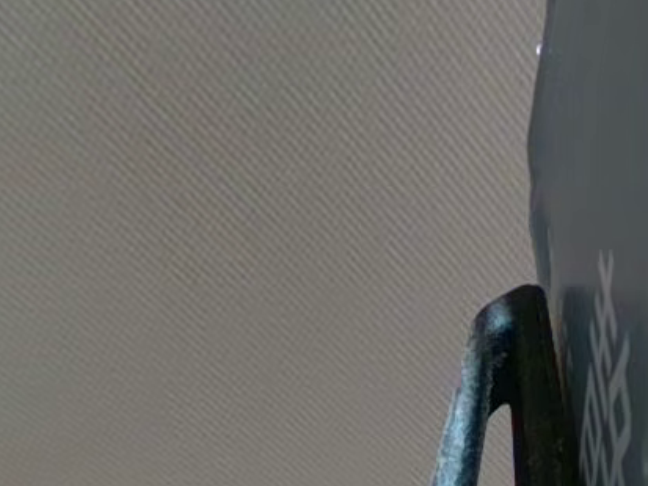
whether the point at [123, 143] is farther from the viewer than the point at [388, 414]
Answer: no
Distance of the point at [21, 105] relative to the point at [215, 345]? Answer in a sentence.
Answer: The distance from the point at [215, 345] to the point at [21, 105] is 53 millimetres.
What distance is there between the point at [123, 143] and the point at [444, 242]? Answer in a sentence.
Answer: The estimated distance from the point at [444, 242] to the point at [123, 143] is 57 millimetres.
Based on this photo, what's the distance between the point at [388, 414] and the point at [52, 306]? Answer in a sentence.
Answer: Going straight from the point at [388, 414] to the point at [52, 306] covers 65 millimetres.
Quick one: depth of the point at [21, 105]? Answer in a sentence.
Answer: The distance from the camera to the point at [21, 105] is 166 millimetres.
